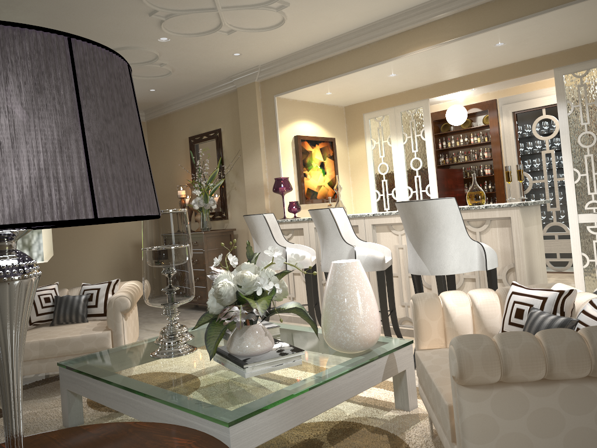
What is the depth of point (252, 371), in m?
2.173
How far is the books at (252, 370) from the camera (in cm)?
218.9
